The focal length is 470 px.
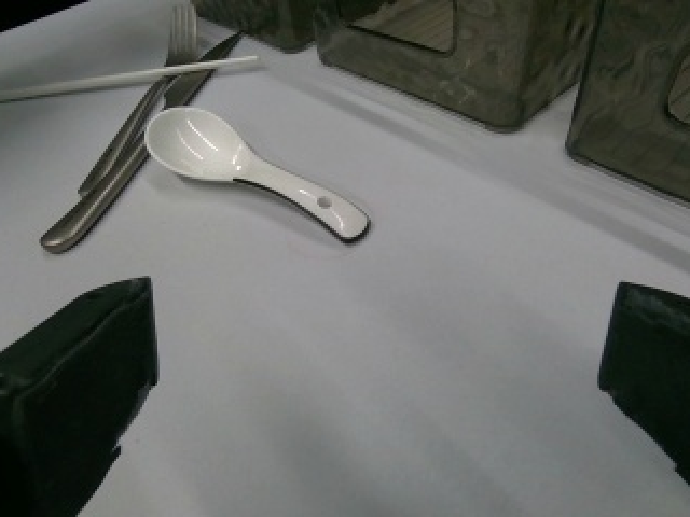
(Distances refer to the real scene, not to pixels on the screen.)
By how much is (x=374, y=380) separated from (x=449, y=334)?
0.098 ft

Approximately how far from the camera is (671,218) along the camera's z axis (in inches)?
6.90

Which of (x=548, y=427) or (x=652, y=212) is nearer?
(x=548, y=427)

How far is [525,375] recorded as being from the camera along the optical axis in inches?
5.74

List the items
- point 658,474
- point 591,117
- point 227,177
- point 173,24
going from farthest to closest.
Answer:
point 173,24 → point 227,177 → point 591,117 → point 658,474

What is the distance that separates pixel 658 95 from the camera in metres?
0.17

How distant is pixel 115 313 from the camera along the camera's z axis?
0.229ft

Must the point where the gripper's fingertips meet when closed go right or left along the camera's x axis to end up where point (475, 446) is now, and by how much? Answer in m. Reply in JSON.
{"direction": "right", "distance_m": 0.032}

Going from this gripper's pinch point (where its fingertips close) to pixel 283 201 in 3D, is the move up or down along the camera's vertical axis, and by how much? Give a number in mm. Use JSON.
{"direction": "up", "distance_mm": 33}

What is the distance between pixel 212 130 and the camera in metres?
0.24

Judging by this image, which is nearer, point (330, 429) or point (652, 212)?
point (330, 429)

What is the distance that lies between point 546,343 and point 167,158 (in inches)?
7.52

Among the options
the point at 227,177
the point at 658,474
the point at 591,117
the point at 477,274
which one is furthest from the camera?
the point at 227,177

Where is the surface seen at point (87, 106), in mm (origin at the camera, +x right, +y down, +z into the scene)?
(-180, -106, 320)

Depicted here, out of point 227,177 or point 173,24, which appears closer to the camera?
point 227,177

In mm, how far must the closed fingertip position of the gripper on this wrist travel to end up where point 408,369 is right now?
53

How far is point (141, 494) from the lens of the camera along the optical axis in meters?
0.14

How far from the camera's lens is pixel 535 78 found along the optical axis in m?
0.22

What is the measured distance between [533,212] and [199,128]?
0.551ft

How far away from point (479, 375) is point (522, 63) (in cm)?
14.1

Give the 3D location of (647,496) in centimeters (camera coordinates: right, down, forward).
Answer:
(7.6, 6.0, 12.0)

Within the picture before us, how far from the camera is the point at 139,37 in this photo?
1.278ft

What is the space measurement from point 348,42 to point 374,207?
12.6cm

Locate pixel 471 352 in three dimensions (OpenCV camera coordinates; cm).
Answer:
(4.1, 3.1, 15.4)

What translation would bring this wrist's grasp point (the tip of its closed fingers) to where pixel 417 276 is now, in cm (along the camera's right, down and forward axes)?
(2.2, 0.0, 6.6)

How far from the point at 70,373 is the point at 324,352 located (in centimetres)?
10.9

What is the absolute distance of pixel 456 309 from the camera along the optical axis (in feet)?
0.54
